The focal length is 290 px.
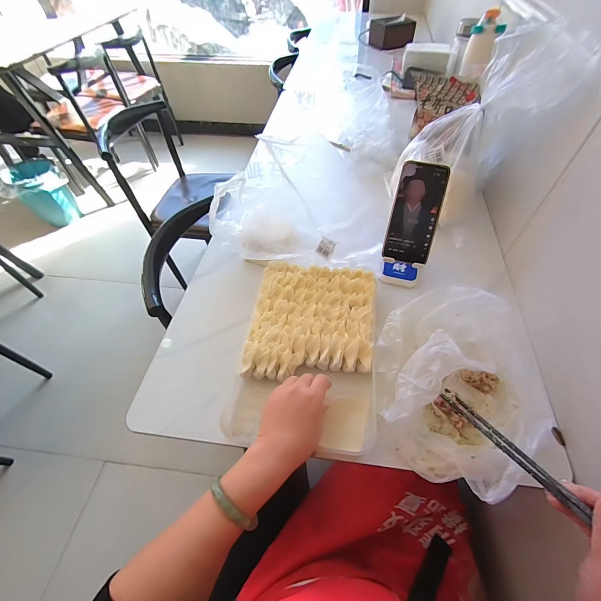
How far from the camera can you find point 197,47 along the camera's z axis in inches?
87.27

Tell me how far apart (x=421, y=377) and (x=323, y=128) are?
92.73 inches

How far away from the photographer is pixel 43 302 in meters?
1.44

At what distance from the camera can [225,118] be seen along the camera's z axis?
2358 millimetres

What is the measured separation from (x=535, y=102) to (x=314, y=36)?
2.05 metres

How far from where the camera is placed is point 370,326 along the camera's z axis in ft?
1.45

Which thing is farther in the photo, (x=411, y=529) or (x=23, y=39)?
(x=23, y=39)

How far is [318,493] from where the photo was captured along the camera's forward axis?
1.701 feet

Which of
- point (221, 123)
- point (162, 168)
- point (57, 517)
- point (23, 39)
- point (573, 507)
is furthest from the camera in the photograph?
point (221, 123)

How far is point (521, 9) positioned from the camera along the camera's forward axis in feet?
2.10

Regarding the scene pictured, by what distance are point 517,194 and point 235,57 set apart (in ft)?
7.66

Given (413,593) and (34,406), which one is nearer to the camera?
(413,593)

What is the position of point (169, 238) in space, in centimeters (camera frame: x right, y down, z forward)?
(-29.5, -13.6, 69.8)

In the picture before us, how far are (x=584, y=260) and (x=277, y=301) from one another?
0.43 m

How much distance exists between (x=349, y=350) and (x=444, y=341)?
5.16 inches

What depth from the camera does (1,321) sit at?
129.8cm

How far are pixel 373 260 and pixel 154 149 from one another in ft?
7.08

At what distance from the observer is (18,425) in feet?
3.91

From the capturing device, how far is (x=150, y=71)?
2.04 m

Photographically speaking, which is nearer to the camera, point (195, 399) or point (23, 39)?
point (195, 399)

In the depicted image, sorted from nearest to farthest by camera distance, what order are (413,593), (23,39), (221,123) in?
1. (413,593)
2. (23,39)
3. (221,123)

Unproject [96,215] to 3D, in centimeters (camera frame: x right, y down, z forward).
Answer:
(-116.2, -47.4, 179.2)

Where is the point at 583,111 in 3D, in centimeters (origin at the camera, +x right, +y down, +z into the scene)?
(40.0, -26.3, 40.8)
